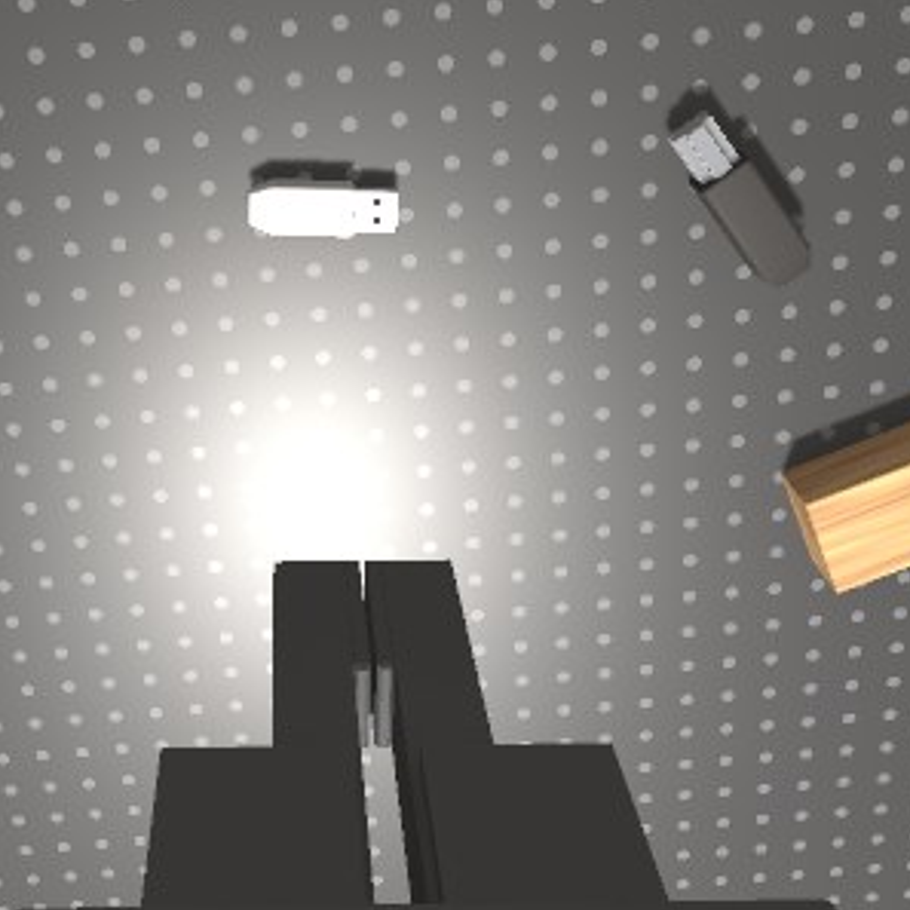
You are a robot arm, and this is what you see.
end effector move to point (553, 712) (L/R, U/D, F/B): 8.0 cm right; 18.1 cm down; 19.7 cm forward
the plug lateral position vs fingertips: 11.4 cm right
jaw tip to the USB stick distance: 19.0 cm
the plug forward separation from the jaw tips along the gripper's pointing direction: 18.4 cm
